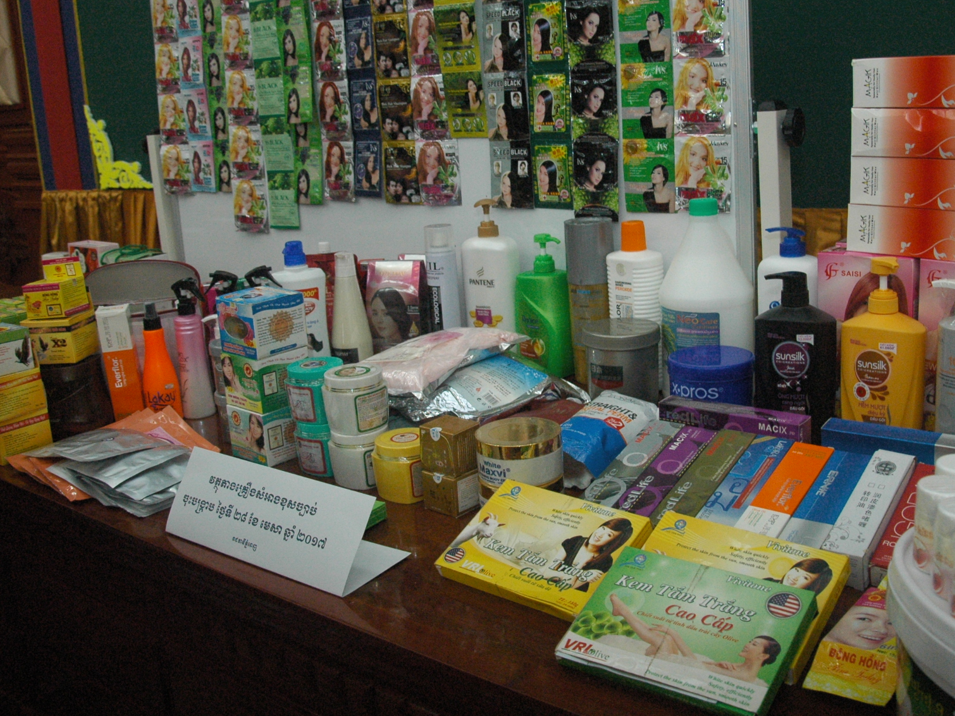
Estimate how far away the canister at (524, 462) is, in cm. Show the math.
Edge pixels: (476, 459), (563, 459)
Actual size ≈ 10.0 cm
Apparent size = 563 - 476 = 87 px
Focal length ≈ 980 px
Depth = focal length * actual size / apparent size = 980 * 10.0 / 87 = 112.6 cm
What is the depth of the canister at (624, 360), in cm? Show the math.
Edge pixels: (623, 318), (624, 394)
Actual size ≈ 12.1 cm
Apparent size = sqrt((624 - 623)^2 + (394 - 318)^2) = 76 px
Depth = focal length * actual size / apparent size = 980 * 12.1 / 76 = 156.0 cm
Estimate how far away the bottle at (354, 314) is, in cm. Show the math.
Edge pixels: (336, 252), (358, 361)
Actual size ≈ 19.5 cm
Apparent size = sqrt((358 - 336)^2 + (361 - 252)^2) = 111 px
Depth = focal length * actual size / apparent size = 980 * 19.5 / 111 = 172.2 cm
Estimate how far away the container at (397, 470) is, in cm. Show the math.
Edge pixels: (395, 428), (398, 503)
Actual size ≈ 9.3 cm
Apparent size = sqrt((398 - 395)^2 + (503 - 428)^2) = 75 px
Depth = focal length * actual size / apparent size = 980 * 9.3 / 75 = 121.5 cm
